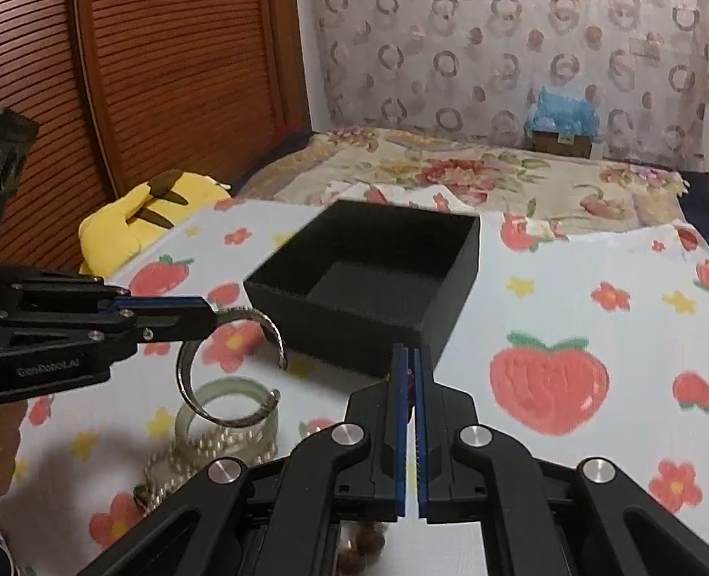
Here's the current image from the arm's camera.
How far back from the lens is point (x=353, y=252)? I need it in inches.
It's roughly 14.0 in from the lens.
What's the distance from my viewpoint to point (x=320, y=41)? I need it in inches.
80.0 in from the camera.
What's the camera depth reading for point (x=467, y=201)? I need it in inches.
About 40.5 in from the camera.
